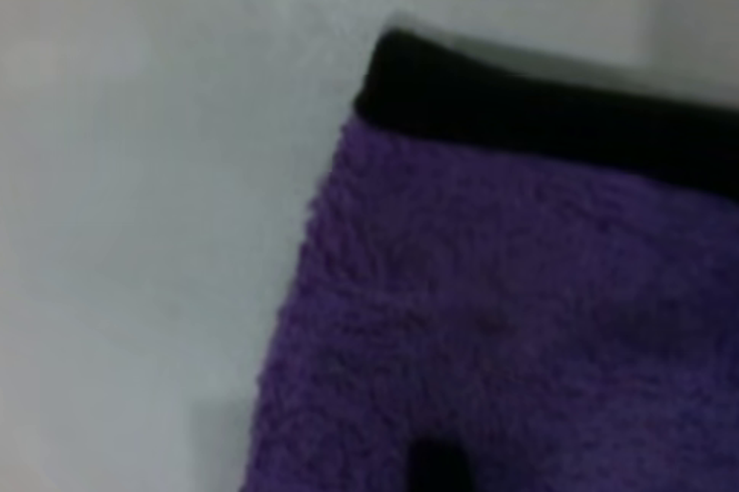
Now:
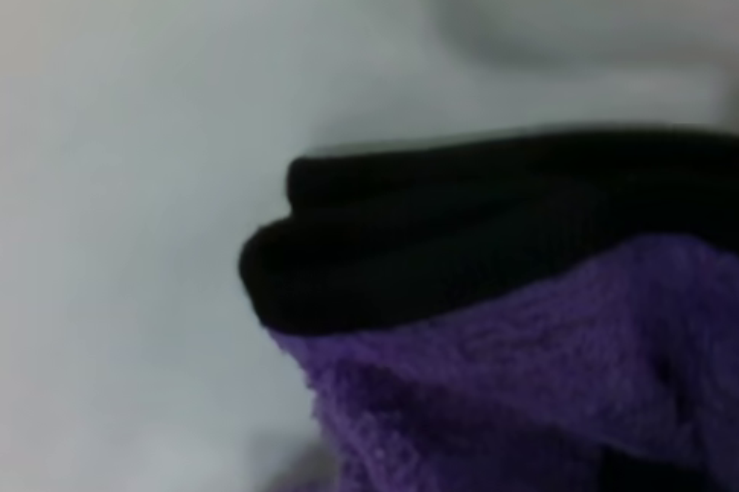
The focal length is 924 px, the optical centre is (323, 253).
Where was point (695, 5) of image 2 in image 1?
out of view
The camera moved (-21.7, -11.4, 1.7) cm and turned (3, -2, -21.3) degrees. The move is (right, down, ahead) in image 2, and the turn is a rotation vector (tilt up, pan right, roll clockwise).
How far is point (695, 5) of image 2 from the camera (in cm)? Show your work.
Match in image 1: out of view, so can't triangulate
Estimated depth ≈ 11.6 cm
